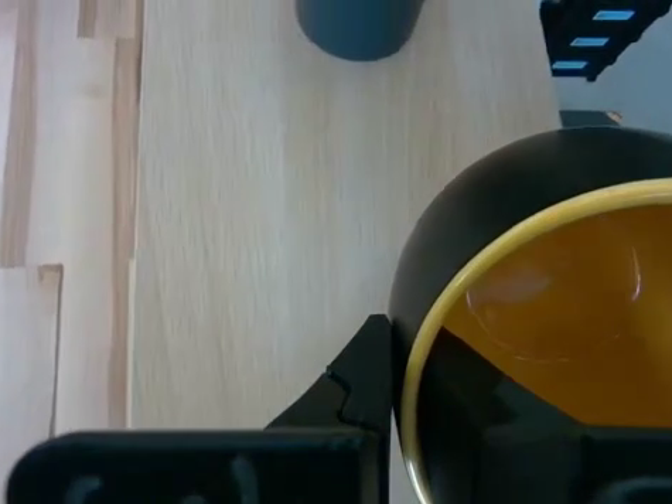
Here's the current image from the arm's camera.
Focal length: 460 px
Prompt: Which one's nearer, point (190, 222) or point (439, 237)?
[1] point (439, 237) [2] point (190, 222)
Response: 1

Prompt: What's nearer the camera in this picture, point (294, 98) or the brown mug at (566, 323)?
[1] the brown mug at (566, 323) [2] point (294, 98)
Response: 1

Prompt: Need the closer of point (87, 71) and point (55, 479) to the camera.
[1] point (55, 479) [2] point (87, 71)
Response: 1

Prompt: Distance of point (167, 203) from the lens?
[1] 10 centimetres [2] 19 centimetres
Response: 2

